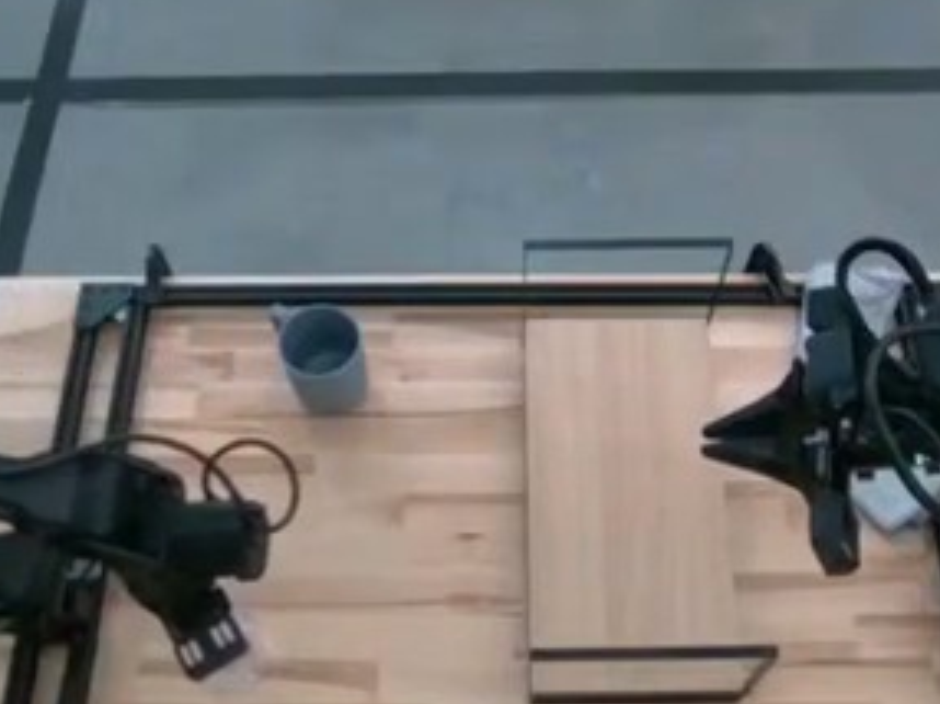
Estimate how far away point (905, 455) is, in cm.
62.5
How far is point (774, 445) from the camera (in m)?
0.656
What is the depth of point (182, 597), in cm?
88.6
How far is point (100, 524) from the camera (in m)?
0.736
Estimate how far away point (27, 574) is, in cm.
90.1
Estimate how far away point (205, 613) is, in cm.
90.6
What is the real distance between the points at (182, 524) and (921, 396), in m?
0.526
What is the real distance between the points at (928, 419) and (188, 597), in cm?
60.6
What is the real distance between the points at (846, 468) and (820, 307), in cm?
10.9
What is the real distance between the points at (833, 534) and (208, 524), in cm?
45.2
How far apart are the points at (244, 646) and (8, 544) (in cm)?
22.6
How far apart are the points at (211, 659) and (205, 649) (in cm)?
1.1
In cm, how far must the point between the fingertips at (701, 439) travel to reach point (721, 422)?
1.8
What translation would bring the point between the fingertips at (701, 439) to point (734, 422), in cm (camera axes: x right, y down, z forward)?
1.9, -1.1, -1.1
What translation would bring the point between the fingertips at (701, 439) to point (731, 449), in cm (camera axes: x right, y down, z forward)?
1.4, 0.6, -2.4
